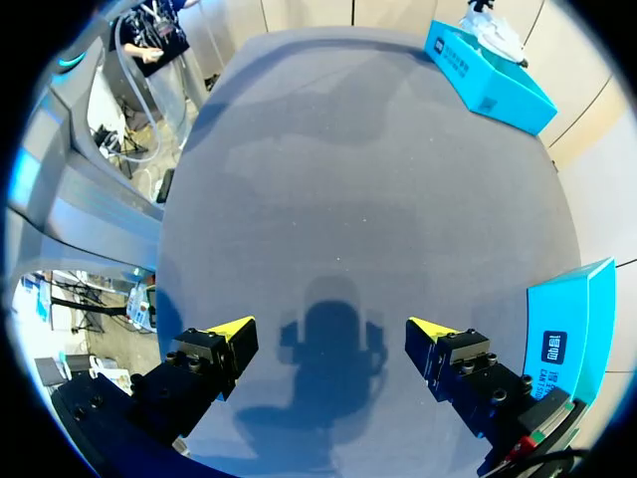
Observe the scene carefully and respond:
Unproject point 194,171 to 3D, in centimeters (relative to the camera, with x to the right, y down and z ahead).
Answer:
(-25.3, -13.4, 30.7)

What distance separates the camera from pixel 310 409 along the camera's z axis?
21.7cm

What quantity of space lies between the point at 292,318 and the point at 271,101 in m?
0.408

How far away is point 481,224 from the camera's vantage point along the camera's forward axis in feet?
0.900

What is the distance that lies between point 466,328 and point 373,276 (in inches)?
6.36

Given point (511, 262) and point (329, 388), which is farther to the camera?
point (511, 262)

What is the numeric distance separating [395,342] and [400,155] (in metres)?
0.277

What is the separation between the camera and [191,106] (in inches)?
48.96

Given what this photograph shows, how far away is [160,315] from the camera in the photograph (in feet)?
0.809

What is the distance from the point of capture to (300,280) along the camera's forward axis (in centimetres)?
26.0

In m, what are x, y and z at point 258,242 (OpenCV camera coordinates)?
(-0.101, -0.003, 0.273)

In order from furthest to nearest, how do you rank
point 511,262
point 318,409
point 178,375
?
point 511,262
point 318,409
point 178,375

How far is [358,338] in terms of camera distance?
242 millimetres

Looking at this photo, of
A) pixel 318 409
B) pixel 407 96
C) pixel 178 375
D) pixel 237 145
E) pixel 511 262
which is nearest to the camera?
pixel 178 375

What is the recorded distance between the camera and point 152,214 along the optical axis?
509 millimetres

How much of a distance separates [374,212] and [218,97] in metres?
0.473

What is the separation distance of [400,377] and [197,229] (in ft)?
1.201

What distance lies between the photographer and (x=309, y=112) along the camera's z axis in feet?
1.087

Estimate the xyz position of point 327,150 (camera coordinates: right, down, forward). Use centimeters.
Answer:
(-0.7, -14.8, 30.7)

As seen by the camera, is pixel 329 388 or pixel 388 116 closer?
pixel 329 388

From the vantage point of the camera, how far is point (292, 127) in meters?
0.322

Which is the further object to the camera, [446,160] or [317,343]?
[446,160]

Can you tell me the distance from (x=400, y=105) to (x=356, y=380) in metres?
0.480
